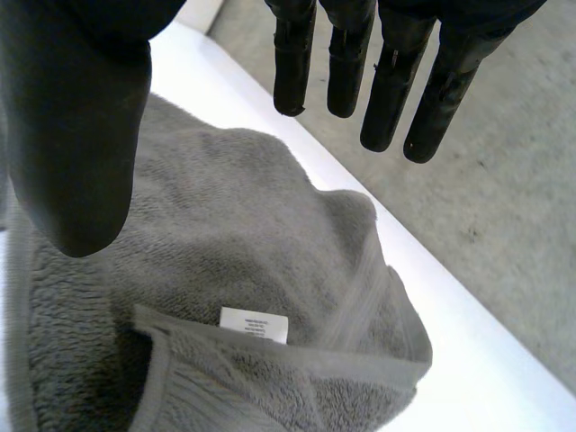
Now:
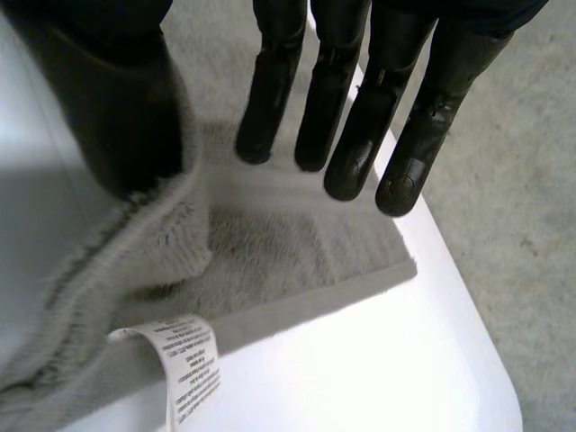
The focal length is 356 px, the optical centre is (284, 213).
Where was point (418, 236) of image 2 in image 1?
[488, 340]
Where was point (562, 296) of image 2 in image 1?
out of view
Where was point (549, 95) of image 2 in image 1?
[552, 182]
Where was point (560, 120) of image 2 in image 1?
[573, 200]
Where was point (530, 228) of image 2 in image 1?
out of view
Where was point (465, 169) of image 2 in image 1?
[505, 262]
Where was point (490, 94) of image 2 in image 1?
[499, 193]
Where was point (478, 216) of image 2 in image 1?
[537, 303]
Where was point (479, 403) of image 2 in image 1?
out of view
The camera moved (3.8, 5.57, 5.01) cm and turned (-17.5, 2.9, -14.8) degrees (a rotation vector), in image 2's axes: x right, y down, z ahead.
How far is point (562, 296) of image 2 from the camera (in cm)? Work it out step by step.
In image 1: out of view, so can't triangulate
Estimated depth ≈ 51.1 cm
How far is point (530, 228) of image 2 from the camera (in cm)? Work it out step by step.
In image 1: out of view, so can't triangulate
Estimated depth ≈ 51.9 cm
